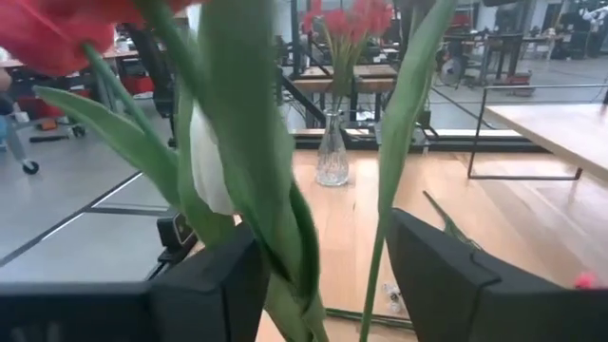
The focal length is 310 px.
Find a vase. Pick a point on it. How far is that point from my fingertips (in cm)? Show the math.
Where the fingertips would meet: pixel (333, 221), depth ≈ 10.9 cm
Vase: pixel (332, 164), depth ≈ 60.9 cm
Ahead = object depth − fingertip depth = 60.9 − 10.9 = 50.0 cm
Right of the fingertips ≈ 4.8 cm
Down from the fingertips ≈ -2.6 cm
Straight-line distance = √(ahead² + right² + down²) = √(50.0² + 4.8² + (-2.6)²) = 50.3 cm
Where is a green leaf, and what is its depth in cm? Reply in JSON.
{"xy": [161, 175], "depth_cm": 11.7}
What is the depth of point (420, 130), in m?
0.832
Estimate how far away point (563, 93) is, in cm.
373.8
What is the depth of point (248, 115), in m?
0.076
